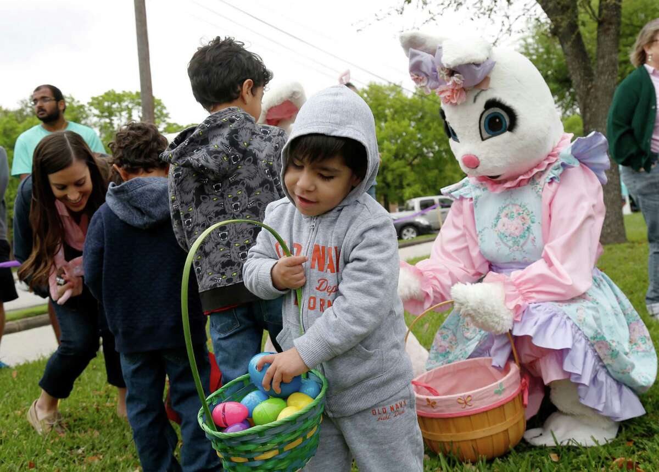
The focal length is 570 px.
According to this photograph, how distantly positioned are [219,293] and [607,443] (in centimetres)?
183

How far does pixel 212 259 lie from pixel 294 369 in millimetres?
844

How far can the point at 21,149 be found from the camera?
16.3 ft

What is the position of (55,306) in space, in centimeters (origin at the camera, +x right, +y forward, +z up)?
(-161, 336, -42)

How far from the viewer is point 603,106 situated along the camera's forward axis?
8305mm

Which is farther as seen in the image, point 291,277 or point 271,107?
point 271,107

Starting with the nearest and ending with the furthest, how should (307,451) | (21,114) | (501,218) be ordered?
(307,451) → (501,218) → (21,114)

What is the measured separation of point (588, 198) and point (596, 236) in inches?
7.1

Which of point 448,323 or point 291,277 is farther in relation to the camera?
point 448,323

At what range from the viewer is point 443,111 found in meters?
3.09

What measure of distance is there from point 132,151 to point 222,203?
72 cm

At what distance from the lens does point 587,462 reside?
240cm

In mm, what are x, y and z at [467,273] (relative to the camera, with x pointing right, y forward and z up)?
(725, 3020, -200)

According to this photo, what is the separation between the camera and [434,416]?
2.50 m

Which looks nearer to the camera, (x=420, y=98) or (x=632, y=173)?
(x=632, y=173)

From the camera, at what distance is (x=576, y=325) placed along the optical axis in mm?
2488

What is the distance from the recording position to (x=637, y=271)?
598 centimetres

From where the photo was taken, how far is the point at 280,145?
8.08 feet

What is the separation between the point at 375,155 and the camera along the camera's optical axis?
180 cm

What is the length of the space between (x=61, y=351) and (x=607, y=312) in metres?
2.93

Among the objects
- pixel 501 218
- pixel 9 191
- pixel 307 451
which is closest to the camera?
pixel 307 451

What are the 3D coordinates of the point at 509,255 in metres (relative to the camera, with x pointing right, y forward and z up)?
(0.90, 2.86, -0.10)

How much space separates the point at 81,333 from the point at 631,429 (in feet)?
9.58
